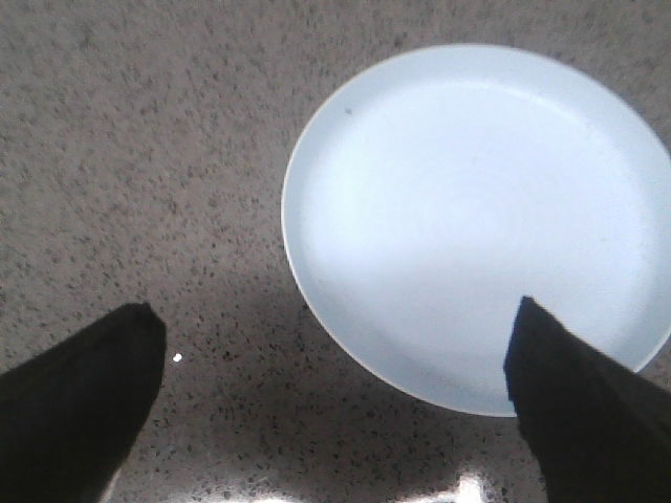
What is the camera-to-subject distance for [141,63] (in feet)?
0.956

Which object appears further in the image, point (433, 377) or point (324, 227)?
point (324, 227)

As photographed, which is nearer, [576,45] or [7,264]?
[7,264]

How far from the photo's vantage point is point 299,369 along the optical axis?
229mm

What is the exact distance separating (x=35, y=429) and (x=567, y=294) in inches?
8.86

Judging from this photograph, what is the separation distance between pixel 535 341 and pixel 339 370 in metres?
0.147

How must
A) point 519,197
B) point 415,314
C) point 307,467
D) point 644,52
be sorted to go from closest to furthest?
point 307,467 < point 415,314 < point 519,197 < point 644,52

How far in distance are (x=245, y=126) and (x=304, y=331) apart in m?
0.115

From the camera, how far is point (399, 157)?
0.267 m

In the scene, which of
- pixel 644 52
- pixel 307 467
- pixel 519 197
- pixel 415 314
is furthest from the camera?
pixel 644 52

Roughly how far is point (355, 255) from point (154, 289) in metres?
0.096

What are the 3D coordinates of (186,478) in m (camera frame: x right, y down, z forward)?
(-0.062, 0.103, 0.213)

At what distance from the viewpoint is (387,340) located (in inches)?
9.01

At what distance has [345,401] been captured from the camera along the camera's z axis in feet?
0.734

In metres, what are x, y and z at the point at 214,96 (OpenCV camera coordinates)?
(-0.067, -0.072, 0.282)

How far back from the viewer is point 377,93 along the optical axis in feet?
0.883

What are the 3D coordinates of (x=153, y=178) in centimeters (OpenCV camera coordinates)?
(-9.4, -2.5, 26.4)

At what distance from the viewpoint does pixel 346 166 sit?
263 mm

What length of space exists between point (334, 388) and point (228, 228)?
9.2 cm

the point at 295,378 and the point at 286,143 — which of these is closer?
the point at 295,378

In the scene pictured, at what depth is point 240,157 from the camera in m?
0.268

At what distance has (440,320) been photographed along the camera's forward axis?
235mm

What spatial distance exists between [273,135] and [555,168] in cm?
14.7
